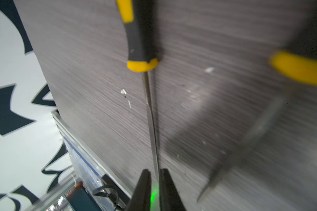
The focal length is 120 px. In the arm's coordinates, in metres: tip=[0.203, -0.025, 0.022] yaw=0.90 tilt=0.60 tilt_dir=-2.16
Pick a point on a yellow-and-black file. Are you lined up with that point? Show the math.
Yellow-and-black file: pixel (150, 119)
Spot straight below the gripper: (162, 162)
Gap right in the picture ≈ -0.009 m
Gap up in the picture ≈ 0.040 m
Picture right, in the arm's axes = (cos(yaw), sin(yaw)) = (cos(0.90), sin(0.90)) = (0.622, 0.783)
Picture up, in the arm's axes = (-sin(yaw), cos(yaw)) = (-0.783, 0.622)
Move = gap right * picture right + gap up * picture up = -0.009 * (0.622, 0.783) + 0.040 * (-0.783, 0.622) = (-0.037, 0.018) m
Target = tip + move = (0.203, -0.025) + (-0.037, 0.018) = (0.166, -0.007) m
Length of the move = sqrt((-0.037)^2 + 0.018^2) = 0.041 m
Lined up (within 0.02 m)? 0.041 >= 0.02, so no
